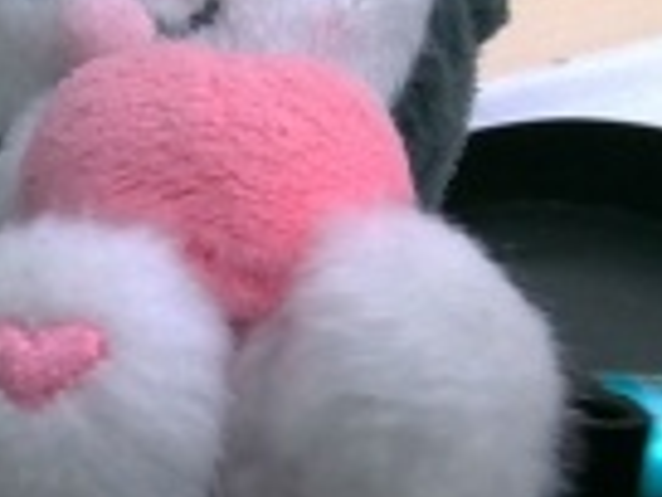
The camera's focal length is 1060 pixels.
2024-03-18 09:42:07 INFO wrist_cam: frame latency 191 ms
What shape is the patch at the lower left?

It's shaped like a heart.

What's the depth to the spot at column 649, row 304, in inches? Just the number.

12.0

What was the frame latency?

The frame latency was 191 ms.

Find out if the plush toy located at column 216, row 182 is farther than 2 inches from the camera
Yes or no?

yes

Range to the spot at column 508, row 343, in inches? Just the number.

2.7

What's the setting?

It's a close-up view, with a black curved object and pale surfaces in the background.

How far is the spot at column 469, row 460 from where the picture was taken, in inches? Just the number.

2.6

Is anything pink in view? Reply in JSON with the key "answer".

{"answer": "yes"}

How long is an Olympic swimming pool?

An Olympic swimming pool is 50 metres long.

